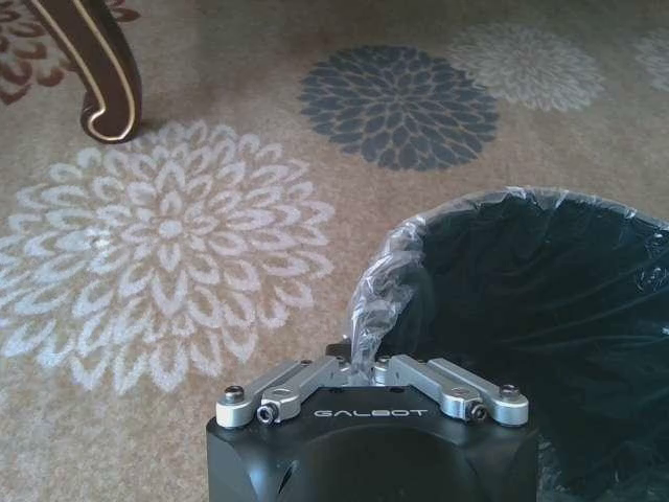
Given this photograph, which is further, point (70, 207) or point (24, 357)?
point (70, 207)

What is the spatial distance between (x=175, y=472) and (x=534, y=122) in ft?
2.63

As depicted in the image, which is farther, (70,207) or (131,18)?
(131,18)

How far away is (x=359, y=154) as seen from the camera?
0.68 meters

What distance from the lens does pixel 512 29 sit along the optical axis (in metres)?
0.97

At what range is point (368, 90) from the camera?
0.78 metres

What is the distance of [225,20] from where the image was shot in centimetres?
87.7

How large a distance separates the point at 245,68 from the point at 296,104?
14.2 centimetres

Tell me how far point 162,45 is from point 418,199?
595 millimetres

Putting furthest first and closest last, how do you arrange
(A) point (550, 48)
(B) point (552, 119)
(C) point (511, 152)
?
(A) point (550, 48) > (B) point (552, 119) > (C) point (511, 152)

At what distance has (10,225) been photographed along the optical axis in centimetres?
54.7

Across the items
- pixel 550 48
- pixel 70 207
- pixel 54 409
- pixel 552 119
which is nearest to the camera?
pixel 54 409

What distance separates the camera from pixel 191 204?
0.59 m

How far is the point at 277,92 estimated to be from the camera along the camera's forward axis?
2.476ft

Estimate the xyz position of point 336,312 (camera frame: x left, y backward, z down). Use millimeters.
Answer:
(0, -521, 70)

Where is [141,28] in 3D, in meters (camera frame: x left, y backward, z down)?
(0.395, -0.830, -0.463)

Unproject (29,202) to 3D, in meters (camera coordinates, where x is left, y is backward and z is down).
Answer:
(0.428, -0.571, -0.076)

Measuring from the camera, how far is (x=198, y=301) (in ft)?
1.68

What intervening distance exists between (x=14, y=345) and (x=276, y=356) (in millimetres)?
294

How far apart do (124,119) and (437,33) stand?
0.69 meters

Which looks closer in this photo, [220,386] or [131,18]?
[220,386]

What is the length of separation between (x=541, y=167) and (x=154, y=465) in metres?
0.71

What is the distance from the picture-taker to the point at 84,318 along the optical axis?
0.48 meters
